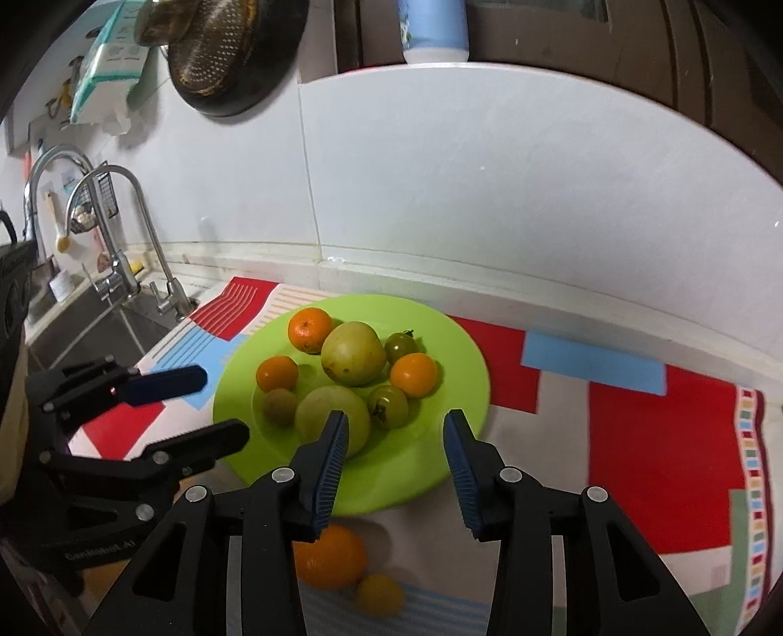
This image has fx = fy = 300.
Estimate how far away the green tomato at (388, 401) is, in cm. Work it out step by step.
Real size ~ 3.0 cm
Opposite edges: (388, 385), (388, 428)
Size in the image = 428 - 385 = 43 px
Depth = focal length * real size / size in the image = 300 * 3.0 / 43 = 20.9 cm
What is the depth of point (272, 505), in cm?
6.3
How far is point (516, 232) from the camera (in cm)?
23.5
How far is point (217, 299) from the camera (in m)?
0.348
